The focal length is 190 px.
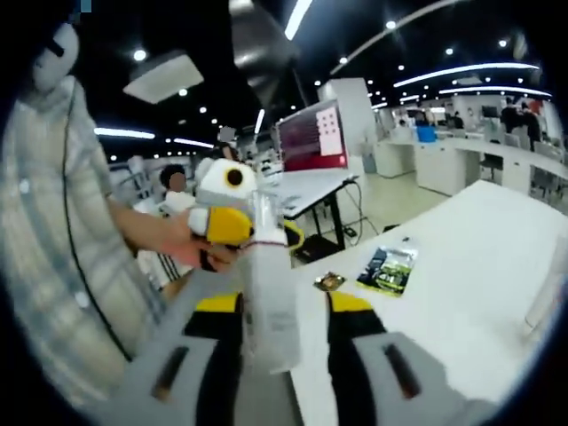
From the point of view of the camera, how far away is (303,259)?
164.7 centimetres

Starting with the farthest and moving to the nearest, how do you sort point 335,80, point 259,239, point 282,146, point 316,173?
point 335,80 > point 282,146 > point 316,173 > point 259,239

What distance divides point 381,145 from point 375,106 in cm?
226.4

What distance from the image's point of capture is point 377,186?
2.98 m

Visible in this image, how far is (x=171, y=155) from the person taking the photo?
4.87 m

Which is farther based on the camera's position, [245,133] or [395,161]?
[245,133]

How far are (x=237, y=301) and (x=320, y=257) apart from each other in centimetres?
157.8

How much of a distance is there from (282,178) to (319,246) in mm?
1210

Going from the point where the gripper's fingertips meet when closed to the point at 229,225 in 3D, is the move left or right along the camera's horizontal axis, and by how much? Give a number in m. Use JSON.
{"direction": "left", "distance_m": 0.046}

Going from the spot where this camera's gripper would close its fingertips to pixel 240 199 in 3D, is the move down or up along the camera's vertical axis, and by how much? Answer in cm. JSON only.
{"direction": "up", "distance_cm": 7.0}

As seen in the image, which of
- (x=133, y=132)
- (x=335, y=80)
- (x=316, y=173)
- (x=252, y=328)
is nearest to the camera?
(x=252, y=328)

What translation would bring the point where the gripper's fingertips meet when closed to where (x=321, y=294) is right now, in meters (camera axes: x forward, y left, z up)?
(0.247, -0.071, -0.126)

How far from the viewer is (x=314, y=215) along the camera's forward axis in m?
1.72

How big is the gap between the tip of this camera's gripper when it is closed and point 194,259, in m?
0.17

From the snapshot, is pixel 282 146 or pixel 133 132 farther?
pixel 133 132

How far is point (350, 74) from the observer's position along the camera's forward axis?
11.579ft

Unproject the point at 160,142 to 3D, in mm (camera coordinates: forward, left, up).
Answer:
(4369, 3703, 2067)

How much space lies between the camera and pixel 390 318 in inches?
10.03

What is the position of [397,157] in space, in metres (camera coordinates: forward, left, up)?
(3.035, -2.196, 1.055)

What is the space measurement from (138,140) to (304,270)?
17.751 ft

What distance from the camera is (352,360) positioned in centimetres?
4.8

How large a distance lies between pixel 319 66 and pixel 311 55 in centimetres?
56.8

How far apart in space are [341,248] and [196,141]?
18.574ft

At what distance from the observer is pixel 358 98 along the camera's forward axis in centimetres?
371.9

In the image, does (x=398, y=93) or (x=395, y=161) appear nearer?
(x=395, y=161)

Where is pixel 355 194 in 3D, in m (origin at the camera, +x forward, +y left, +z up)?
(1.977, -0.797, 0.189)

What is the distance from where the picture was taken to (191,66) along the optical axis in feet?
5.19
